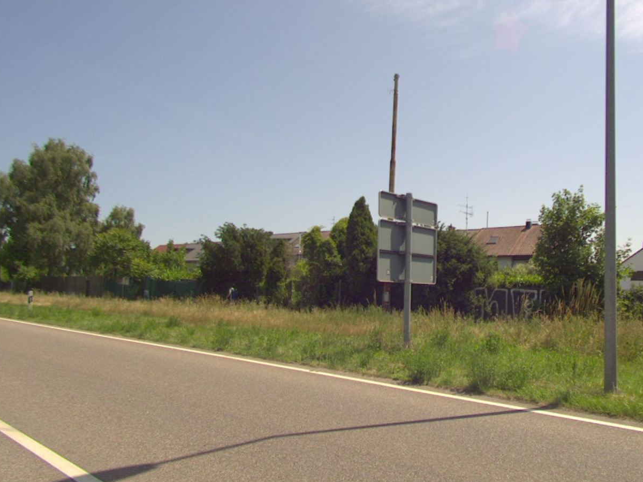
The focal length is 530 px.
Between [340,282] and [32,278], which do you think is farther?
[32,278]

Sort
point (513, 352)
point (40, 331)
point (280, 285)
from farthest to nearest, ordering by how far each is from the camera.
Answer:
point (280, 285) → point (40, 331) → point (513, 352)

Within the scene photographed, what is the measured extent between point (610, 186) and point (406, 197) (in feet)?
16.0

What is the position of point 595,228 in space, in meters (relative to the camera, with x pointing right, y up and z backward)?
(10.13, 0.48, -18.75)

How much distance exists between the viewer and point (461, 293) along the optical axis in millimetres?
20895

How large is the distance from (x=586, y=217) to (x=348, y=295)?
10570 millimetres

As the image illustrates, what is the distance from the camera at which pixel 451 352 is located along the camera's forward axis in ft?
31.6

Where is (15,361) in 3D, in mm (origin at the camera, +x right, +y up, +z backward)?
(-5615, -2204, -10603)

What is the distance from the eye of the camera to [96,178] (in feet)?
182

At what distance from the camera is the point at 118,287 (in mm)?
43534

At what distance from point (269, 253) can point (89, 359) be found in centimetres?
1918

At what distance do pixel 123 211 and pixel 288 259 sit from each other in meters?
31.4

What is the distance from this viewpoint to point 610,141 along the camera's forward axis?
6416 mm

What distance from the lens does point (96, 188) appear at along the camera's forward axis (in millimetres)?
58273

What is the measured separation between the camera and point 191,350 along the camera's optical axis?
12.0 metres

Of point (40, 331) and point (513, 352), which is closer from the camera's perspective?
point (513, 352)

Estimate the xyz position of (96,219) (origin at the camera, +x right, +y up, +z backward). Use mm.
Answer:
(-21943, 1982, -56092)

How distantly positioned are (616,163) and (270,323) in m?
12.1

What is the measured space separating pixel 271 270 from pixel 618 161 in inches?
915

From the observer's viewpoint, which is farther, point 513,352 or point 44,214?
point 44,214

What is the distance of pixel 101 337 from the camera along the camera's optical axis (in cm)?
1534

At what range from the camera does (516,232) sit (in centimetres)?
6080

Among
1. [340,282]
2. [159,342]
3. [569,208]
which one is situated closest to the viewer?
[159,342]
